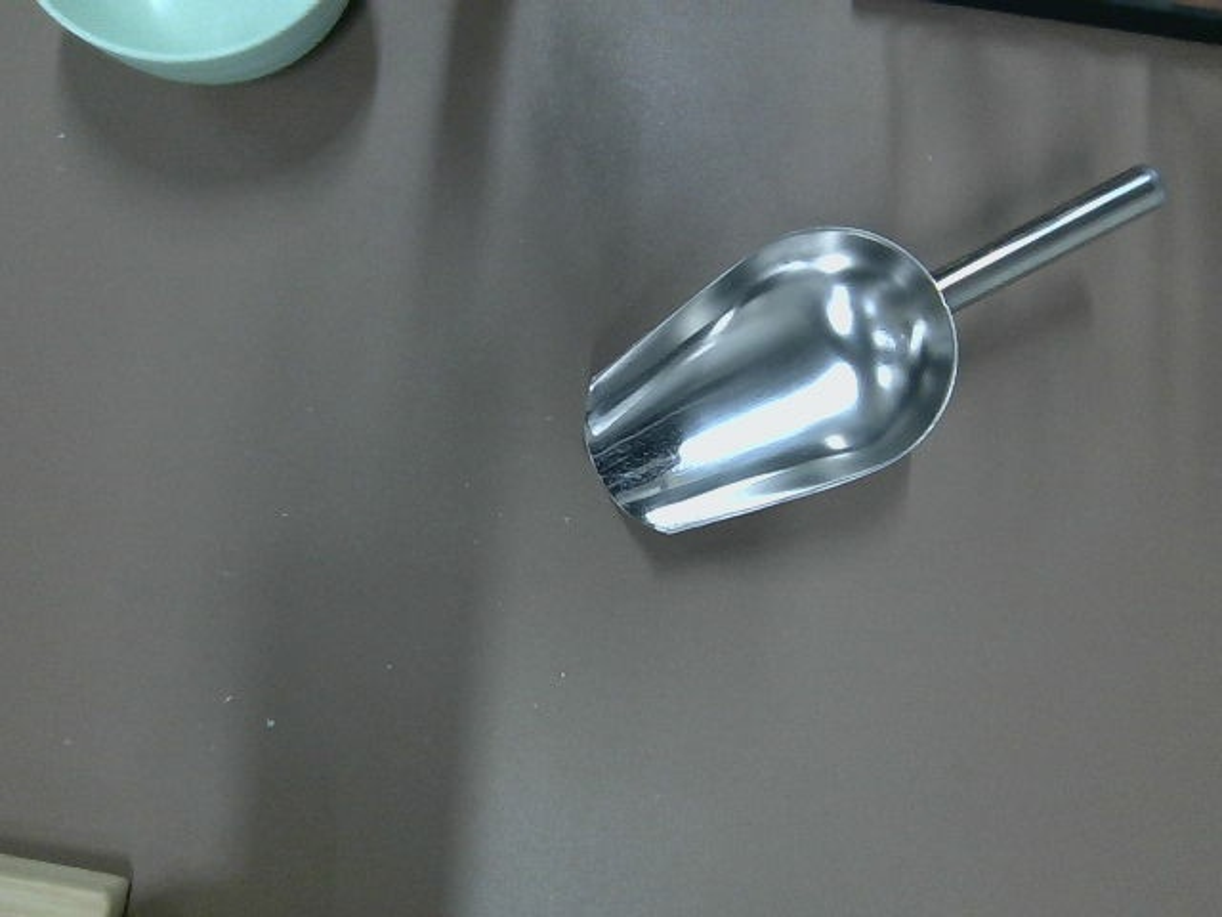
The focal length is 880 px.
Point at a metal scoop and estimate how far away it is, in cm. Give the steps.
Pixel: (804, 371)
Opposite edges: (845, 227), (917, 444)
Apparent size = √((917 − 845)² + (444 − 227)²) = 229 px
Physical size ≈ 8.8 cm
Distance = focal length × physical size ÷ apparent size = 880 × 8.8 ÷ 229 = 33.8 cm
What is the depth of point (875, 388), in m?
0.347
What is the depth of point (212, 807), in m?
0.348
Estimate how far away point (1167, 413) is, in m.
0.380
